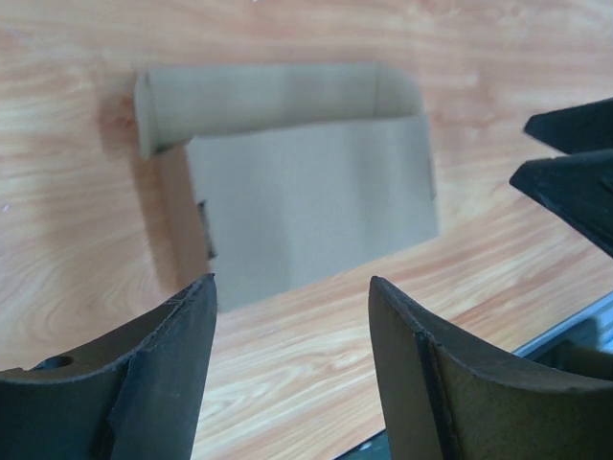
The point at (578,294) has a depth from the camera of 21.4 inches.
The straight-line distance between the point at (335,228) and the point at (594,83) is 20.2 inches.
The point at (552,82) lies at roughly 19.6 inches from the camera.
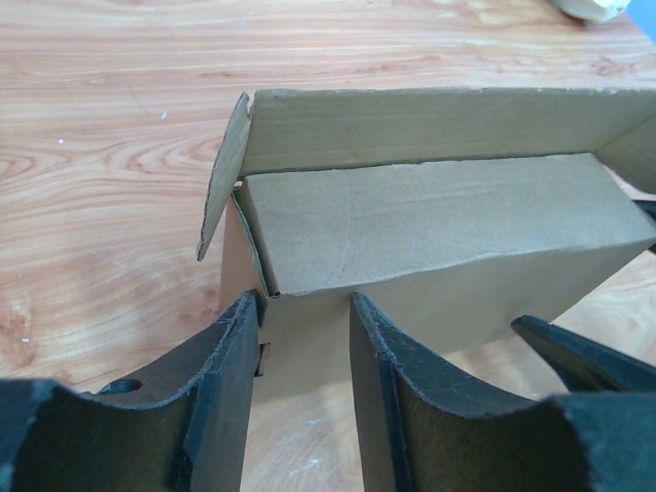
The point at (554,119) has a depth from the camera of 7.1 inches.
The straight-line distance between the point at (373,195) and the point at (73,353) is 6.1 inches.
The point at (98,171) lies at roughly 9.7 inches from the camera.
